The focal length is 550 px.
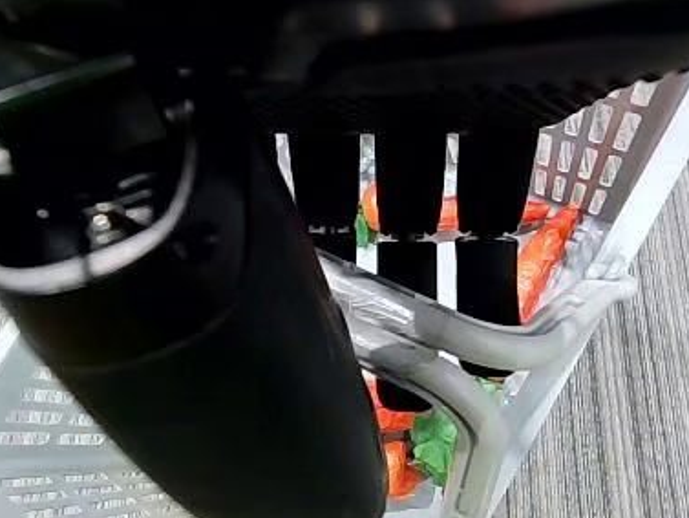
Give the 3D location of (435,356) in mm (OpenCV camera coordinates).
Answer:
(21, 22, 122)

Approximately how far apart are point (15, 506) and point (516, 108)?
1.132 ft

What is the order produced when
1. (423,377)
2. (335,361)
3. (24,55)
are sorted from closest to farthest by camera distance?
(24,55) → (335,361) → (423,377)

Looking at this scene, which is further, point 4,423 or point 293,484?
point 4,423

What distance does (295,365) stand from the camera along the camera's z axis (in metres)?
0.069

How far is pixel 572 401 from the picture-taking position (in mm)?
592

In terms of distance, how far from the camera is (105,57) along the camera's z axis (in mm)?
57

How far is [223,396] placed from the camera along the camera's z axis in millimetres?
65

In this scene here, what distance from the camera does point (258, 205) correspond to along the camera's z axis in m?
0.061

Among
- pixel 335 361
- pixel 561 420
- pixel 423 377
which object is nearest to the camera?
pixel 335 361

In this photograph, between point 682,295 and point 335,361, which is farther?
point 682,295

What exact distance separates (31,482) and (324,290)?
1.086 feet

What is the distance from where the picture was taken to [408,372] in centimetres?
12.4

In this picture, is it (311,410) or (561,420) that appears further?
(561,420)

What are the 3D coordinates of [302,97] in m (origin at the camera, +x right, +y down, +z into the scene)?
(-0.005, -0.018, 0.066)

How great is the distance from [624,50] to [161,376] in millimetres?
62

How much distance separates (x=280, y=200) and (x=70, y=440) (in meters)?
0.347

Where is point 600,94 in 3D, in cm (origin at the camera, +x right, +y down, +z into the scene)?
(3.3, -2.1, 7.3)

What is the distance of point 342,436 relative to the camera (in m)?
0.080

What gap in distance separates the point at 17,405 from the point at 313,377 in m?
0.325

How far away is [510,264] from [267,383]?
10.4cm

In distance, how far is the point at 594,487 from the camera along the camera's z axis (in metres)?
0.550

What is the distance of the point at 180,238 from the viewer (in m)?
0.056
